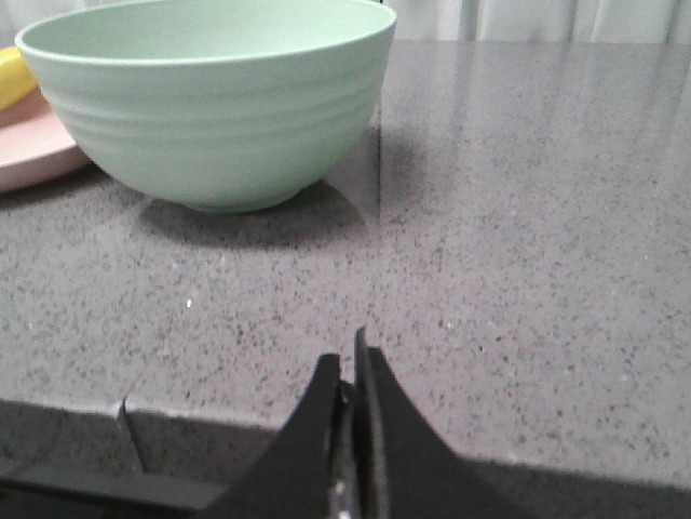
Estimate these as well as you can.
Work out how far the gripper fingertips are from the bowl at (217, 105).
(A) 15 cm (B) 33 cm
(A) 15 cm
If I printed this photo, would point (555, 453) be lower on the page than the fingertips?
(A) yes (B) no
(A) yes
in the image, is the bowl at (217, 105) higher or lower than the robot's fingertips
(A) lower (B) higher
(B) higher
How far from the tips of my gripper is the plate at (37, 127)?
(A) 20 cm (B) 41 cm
(B) 41 cm
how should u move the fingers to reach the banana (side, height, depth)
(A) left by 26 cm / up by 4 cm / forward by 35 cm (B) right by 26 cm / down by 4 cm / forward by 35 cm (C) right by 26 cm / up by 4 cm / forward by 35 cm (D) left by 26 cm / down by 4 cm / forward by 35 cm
(A) left by 26 cm / up by 4 cm / forward by 35 cm
